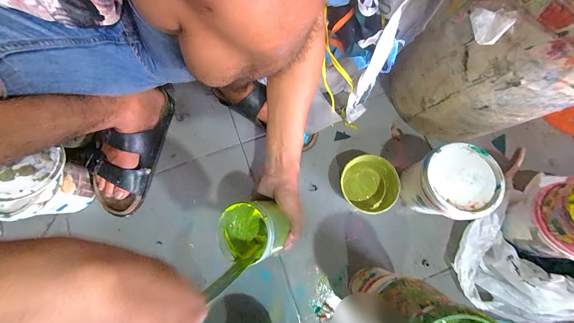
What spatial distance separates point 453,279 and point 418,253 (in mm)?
75

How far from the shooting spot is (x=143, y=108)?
1.550ft

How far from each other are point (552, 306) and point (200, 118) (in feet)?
2.437

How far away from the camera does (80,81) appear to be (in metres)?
0.298

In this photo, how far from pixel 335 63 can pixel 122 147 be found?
433mm

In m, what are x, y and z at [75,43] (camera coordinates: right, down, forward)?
(-0.246, -0.137, 0.280)

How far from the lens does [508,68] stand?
30.6 cm

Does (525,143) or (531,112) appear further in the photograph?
(525,143)

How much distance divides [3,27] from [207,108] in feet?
1.143

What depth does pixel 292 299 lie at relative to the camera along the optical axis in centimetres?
48.6

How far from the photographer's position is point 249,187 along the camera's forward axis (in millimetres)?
529

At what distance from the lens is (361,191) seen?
52.9cm

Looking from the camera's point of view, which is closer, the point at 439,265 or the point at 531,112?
the point at 531,112

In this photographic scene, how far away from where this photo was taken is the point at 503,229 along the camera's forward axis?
48.4cm

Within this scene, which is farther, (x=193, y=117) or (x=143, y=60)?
(x=193, y=117)

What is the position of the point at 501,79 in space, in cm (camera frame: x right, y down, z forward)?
(28.8, -11.0, 32.3)

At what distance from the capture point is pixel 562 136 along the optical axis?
546 millimetres

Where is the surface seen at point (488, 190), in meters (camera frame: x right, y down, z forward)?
(0.333, 0.047, 0.397)

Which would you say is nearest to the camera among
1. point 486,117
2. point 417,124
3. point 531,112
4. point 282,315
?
point 531,112

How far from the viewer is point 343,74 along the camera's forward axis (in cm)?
40.0

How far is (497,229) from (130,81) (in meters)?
0.709

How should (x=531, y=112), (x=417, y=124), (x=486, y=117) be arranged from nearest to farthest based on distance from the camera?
1. (x=531, y=112)
2. (x=486, y=117)
3. (x=417, y=124)

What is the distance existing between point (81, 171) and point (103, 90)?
25.0 cm
